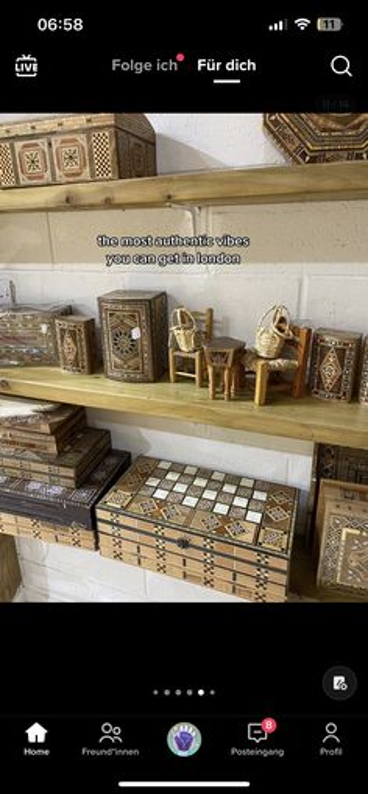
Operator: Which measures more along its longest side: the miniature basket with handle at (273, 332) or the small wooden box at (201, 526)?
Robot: I think the small wooden box.
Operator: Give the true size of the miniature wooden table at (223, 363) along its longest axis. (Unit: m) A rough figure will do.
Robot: My estimate is 0.12 m.
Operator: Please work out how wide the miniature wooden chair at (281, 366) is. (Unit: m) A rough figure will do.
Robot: Just about 0.14 m.
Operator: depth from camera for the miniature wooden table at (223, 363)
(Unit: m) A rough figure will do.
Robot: It's roughly 1.00 m from the lens.
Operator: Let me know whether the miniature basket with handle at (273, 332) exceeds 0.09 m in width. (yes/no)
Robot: no
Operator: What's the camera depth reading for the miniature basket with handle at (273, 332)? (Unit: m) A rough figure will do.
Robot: Roughly 0.98 m from the viewpoint.
